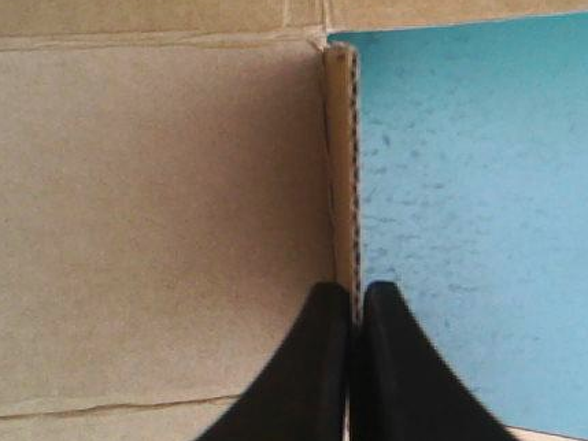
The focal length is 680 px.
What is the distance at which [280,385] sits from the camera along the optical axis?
0.285 feet

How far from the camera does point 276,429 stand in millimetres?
77

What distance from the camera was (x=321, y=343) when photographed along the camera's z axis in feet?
0.317

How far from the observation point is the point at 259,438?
0.248ft

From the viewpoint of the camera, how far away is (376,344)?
9.7 cm

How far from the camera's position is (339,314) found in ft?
0.347

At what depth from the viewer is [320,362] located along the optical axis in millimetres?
92

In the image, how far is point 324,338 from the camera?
0.098 meters
